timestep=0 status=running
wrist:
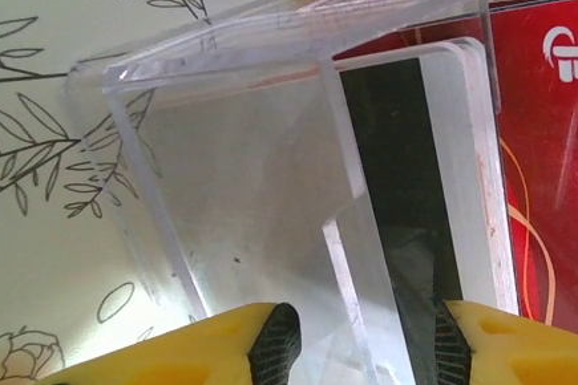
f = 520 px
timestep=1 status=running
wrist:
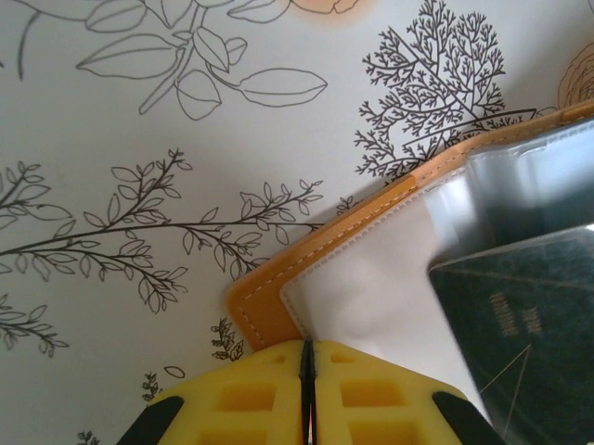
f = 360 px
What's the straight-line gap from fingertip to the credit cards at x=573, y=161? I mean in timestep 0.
5.2 cm
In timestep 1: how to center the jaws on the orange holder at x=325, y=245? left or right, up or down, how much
0.4 cm right, 2.8 cm up
